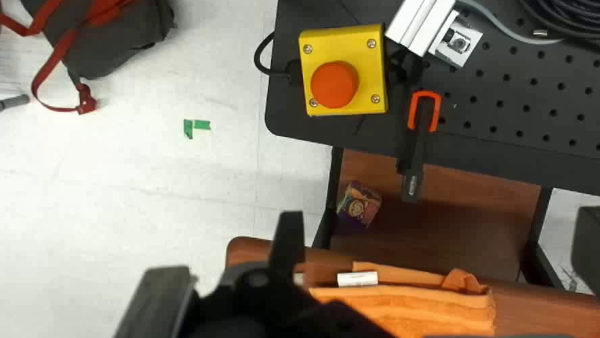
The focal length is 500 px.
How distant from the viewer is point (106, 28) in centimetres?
117.6

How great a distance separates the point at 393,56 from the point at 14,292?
1.609 m

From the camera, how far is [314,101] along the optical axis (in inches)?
19.44

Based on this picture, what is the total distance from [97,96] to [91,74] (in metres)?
0.124

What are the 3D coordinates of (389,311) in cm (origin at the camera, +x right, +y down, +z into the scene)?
(9.1, 14.5, 49.6)

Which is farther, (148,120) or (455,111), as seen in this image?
(148,120)

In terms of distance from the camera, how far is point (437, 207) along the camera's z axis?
0.811 m

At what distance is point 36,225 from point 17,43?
1.733 ft

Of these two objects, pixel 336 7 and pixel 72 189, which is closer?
pixel 336 7

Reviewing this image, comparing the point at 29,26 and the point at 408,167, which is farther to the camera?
the point at 29,26

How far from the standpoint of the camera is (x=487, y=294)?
0.460 meters

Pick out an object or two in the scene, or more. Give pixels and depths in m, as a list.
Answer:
- towel [413,310]: 0.488 m

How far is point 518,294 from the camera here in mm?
485

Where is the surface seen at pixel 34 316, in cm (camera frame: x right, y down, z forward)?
(-83.7, 47.0, 167.9)

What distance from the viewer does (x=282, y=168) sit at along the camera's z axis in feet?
4.393

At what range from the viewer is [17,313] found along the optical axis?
1688 mm

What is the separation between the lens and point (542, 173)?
1.602 ft

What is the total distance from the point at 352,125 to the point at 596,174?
253 millimetres
